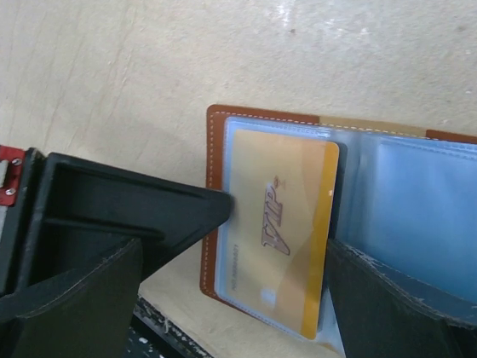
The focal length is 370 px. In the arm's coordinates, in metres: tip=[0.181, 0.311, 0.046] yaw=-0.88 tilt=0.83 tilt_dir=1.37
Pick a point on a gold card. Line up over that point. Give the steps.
Gold card: pixel (283, 171)
Going straight down, the gripper lands at: (260, 234)
Error right in the picture ≈ 0.011 m
Error up in the picture ≈ 0.030 m
Picture right, in the arm's axes = (cos(yaw), sin(yaw)) = (cos(-0.88), sin(-0.88)) = (0.637, -0.771)
Picture up, in the arm's axes = (-sin(yaw), cos(yaw)) = (0.771, 0.637)
Move = error right × picture right + error up × picture up = 0.011 × (0.637, -0.771) + 0.030 × (0.771, 0.637) = (0.030, 0.011) m
Goal = tip + move = (0.181, 0.311) + (0.030, 0.011) = (0.211, 0.322) m
Length of the move = √(0.030² + 0.011²) = 0.032 m
Lined up before the move (within 0.02 m)? 0.032 ≥ 0.02, so no
